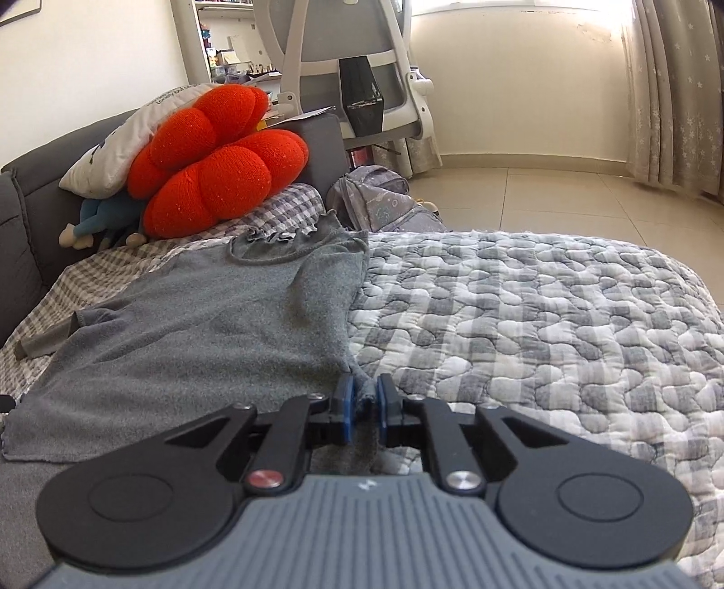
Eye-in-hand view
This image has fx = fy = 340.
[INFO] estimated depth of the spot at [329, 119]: 75.8 cm
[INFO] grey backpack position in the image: [385, 204]
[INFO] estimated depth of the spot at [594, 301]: 18.3 cm
